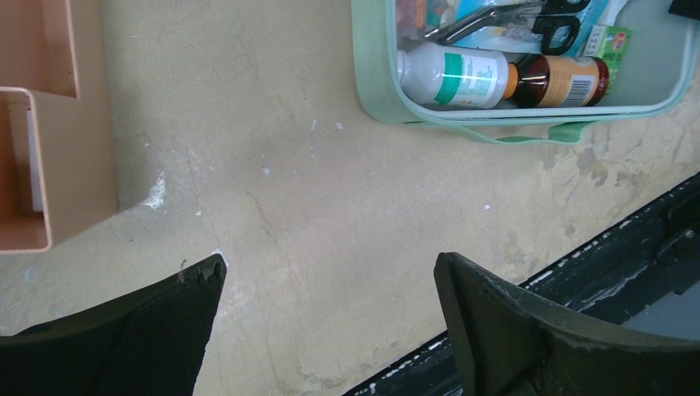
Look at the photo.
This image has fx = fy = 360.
the surface at <200, 141> distance from lens (inches)	11
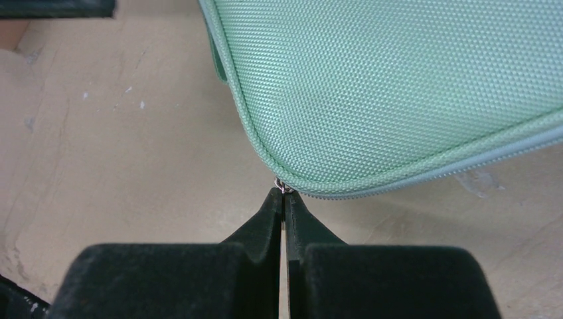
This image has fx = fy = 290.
the surface at <76, 237> distance from lens (inches)	11
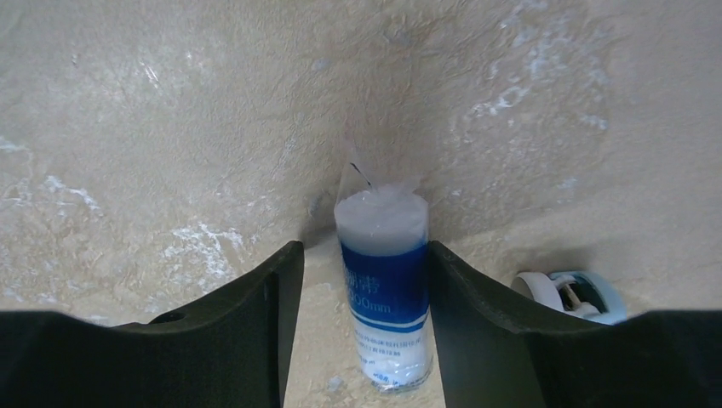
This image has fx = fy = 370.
the surface at <693, 289> distance from lens (inches)	7
